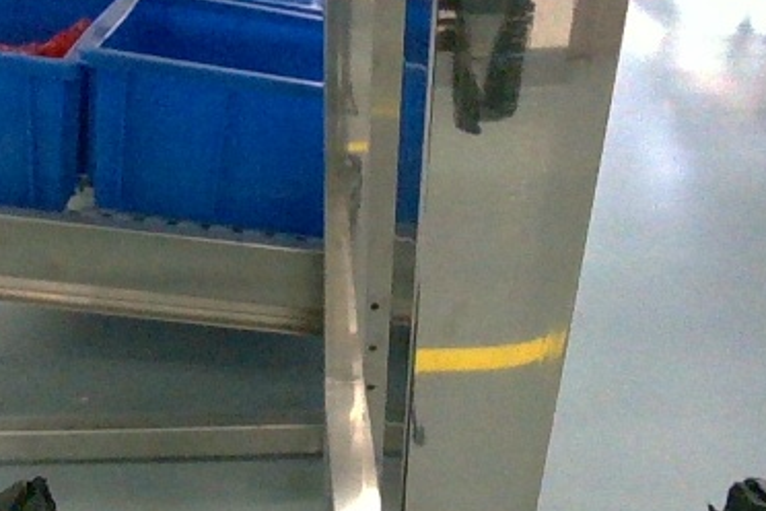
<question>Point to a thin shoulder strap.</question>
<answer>no thin shoulder strap in this image</answer>
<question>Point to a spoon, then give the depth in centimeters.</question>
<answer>not in the image</answer>
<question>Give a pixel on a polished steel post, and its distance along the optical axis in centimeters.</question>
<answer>(456, 281), 19 cm</answer>
